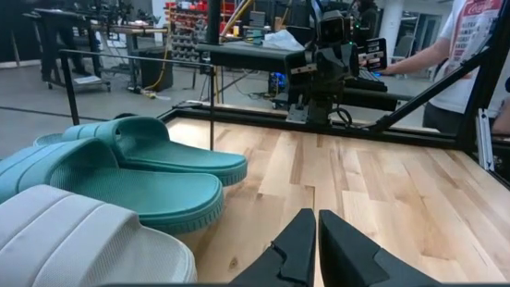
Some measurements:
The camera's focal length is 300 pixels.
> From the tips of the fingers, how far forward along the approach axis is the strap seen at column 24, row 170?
14.7 cm
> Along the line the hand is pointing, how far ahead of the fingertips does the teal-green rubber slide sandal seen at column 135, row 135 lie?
28.9 cm
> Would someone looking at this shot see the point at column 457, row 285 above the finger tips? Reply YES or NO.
NO
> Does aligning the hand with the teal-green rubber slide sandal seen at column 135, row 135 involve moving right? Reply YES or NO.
NO
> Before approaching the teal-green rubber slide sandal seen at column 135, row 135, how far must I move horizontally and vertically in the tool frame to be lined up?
21.5 cm left, then 3.7 cm down
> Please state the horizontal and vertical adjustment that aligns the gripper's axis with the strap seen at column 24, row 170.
24.3 cm left, then 3.4 cm down
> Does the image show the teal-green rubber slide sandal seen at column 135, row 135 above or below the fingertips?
above
